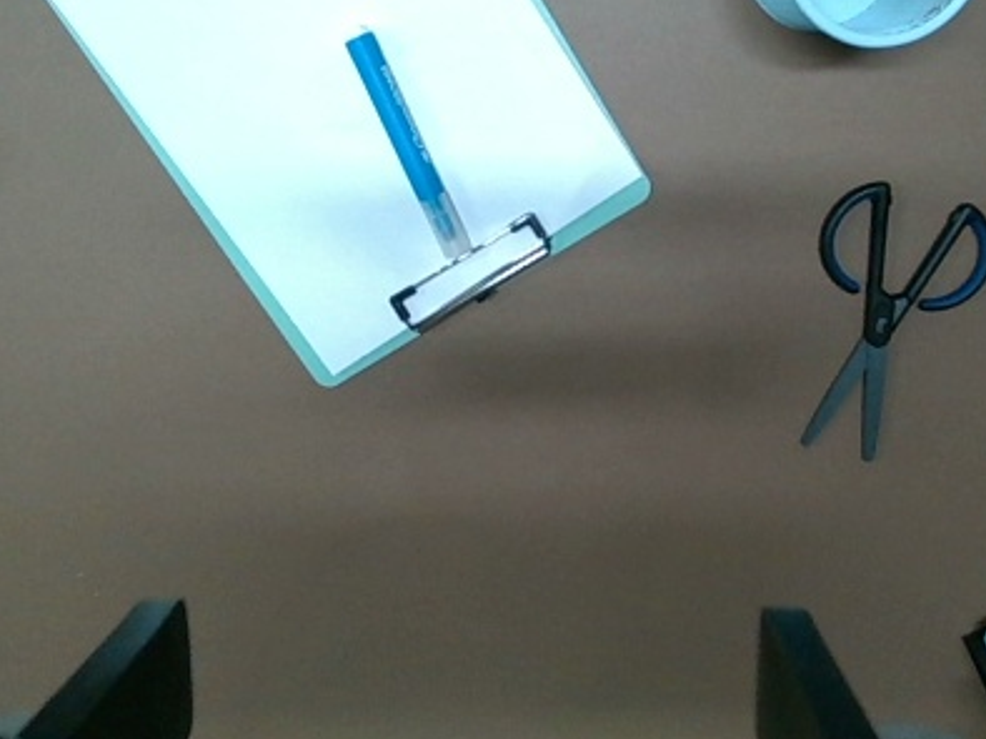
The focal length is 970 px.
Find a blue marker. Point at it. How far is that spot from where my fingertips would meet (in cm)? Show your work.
Where the fingertips would meet: pixel (483, 632), depth ≈ 16.4 cm
Blue marker: pixel (366, 51), depth ≈ 50.1 cm
Ahead = object depth − fingertip depth = 50.1 − 16.4 = 33.7 cm
Right of the fingertips ≈ -8.2 cm
Down from the fingertips ≈ -17.8 cm
Distance = √(ahead² + right² + down²) = √(33.7² + (-8.2)² + (-17.8)²) = 39.0 cm
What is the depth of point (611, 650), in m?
0.606
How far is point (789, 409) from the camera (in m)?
0.566
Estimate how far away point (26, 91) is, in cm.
52.1
